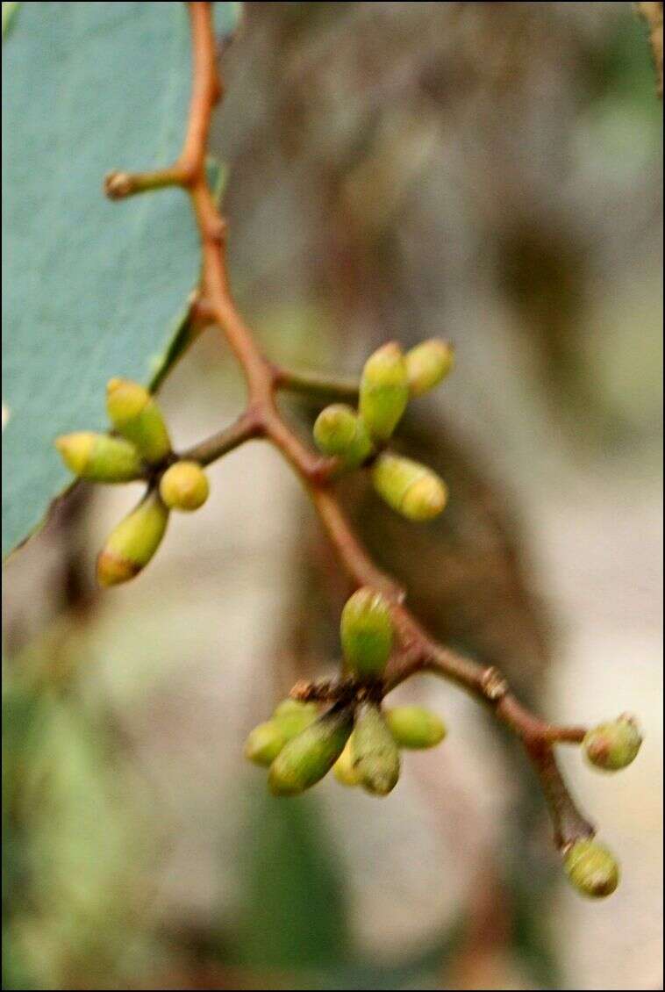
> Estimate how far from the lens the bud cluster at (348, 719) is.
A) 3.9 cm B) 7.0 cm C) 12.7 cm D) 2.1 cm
C)
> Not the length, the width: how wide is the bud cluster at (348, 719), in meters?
0.014 m.
